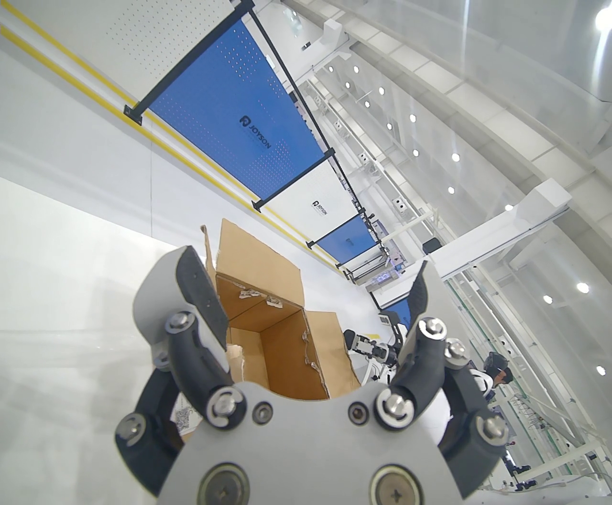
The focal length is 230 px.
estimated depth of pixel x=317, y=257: 4.26 m
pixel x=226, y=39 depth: 1.53 m
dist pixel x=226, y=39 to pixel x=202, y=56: 0.21 m
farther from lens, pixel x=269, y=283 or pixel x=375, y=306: pixel x=375, y=306
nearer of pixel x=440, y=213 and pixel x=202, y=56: pixel x=202, y=56
